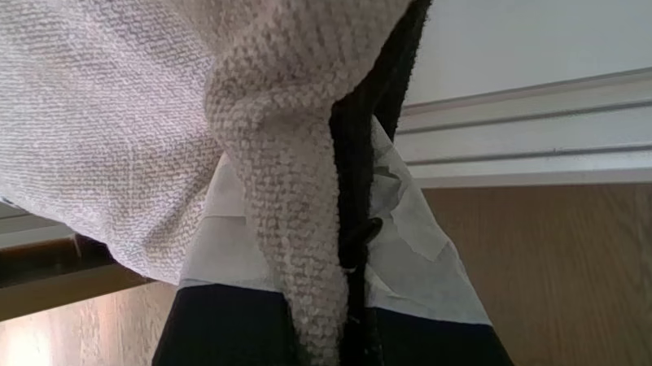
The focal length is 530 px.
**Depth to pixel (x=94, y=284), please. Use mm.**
I'd say 774 millimeters.

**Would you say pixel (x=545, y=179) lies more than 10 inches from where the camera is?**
Yes

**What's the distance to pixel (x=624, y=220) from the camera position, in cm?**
About 62.4 centimeters from the camera.

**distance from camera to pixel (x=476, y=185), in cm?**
65.2 centimeters.

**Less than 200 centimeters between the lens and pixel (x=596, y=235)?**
Yes

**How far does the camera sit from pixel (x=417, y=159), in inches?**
26.8 inches from the camera.

